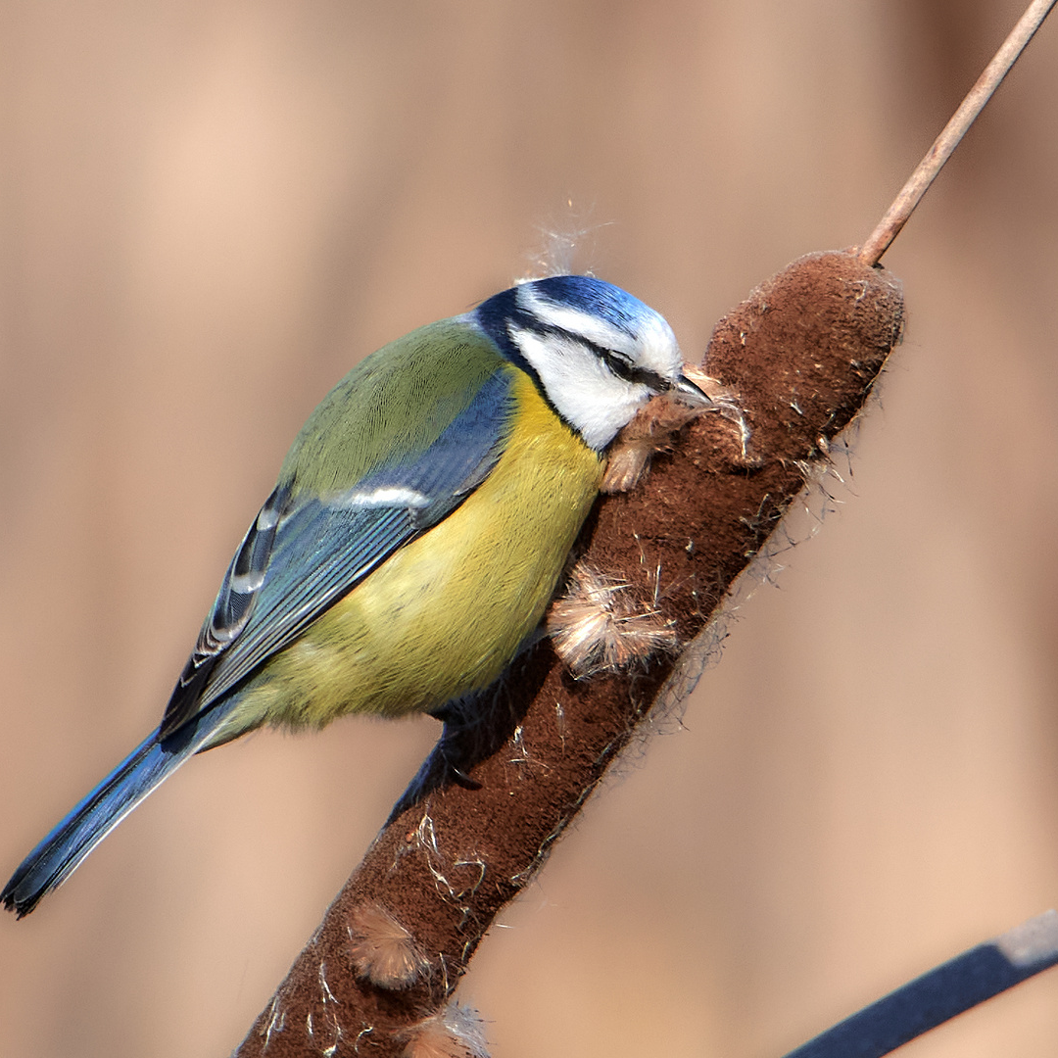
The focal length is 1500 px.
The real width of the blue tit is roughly 3.6 centimeters.
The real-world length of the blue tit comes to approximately 10.3 centimeters.
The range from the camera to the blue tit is 17.6 centimeters.
